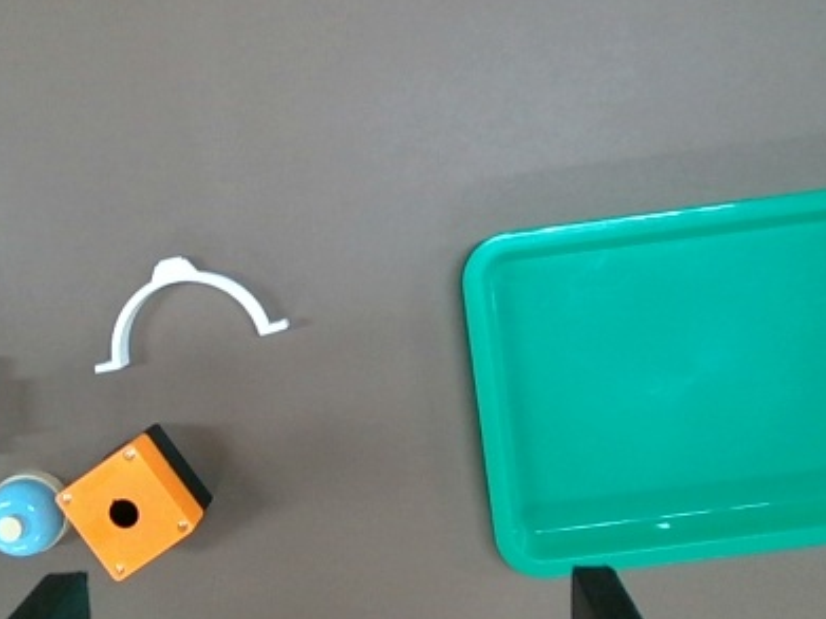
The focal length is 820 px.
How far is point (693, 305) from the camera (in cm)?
62.2
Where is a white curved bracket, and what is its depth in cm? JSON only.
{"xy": [172, 271], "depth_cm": 61.7}
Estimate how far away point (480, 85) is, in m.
0.613
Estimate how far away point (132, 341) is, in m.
0.638
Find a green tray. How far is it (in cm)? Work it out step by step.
Pixel: (702, 379)
Edge pixels: (684, 209), (727, 553)
Span in the image = √((727 − 684)² + (553 − 209)²) = 347 px
Actual span ≈ 26.1 cm
Distance from the camera = focal length × actual span ÷ span in the image = 820 × 26.1 ÷ 347 = 61.7 cm
